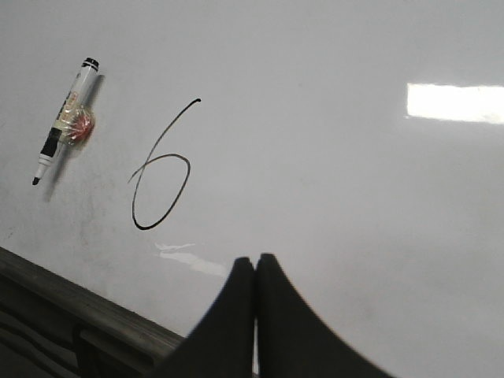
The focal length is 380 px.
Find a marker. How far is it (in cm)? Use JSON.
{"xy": [81, 87], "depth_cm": 39.4}
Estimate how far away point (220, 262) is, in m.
0.285
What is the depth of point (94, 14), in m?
0.459
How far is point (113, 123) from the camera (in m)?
0.387
